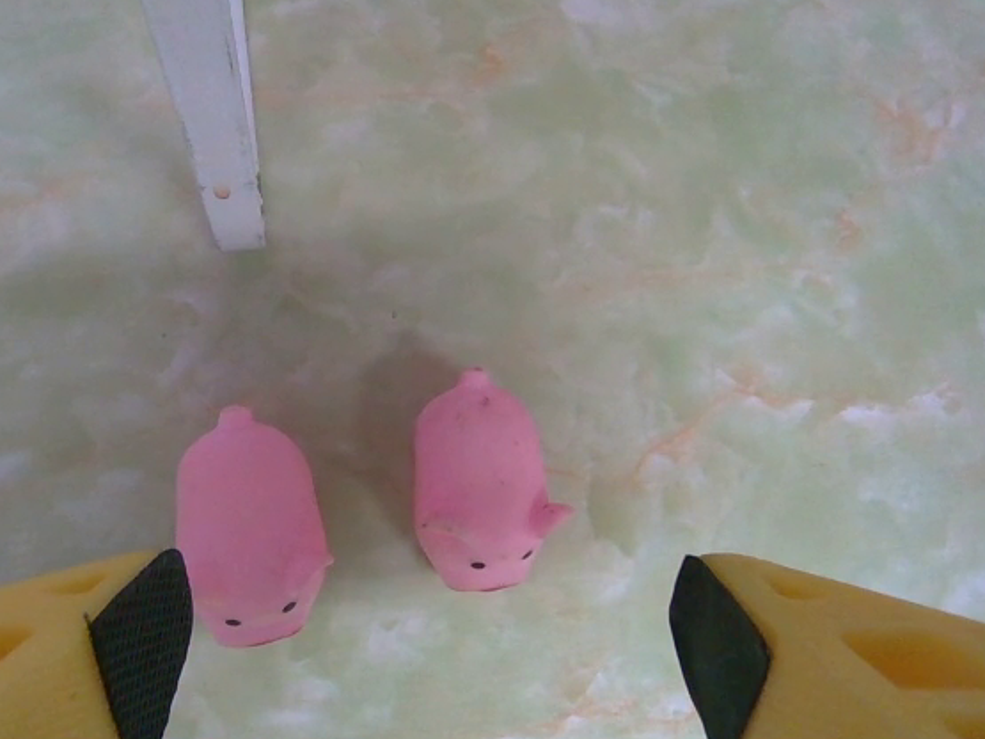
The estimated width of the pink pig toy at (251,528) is 29 mm.
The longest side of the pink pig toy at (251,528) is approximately 48 mm.
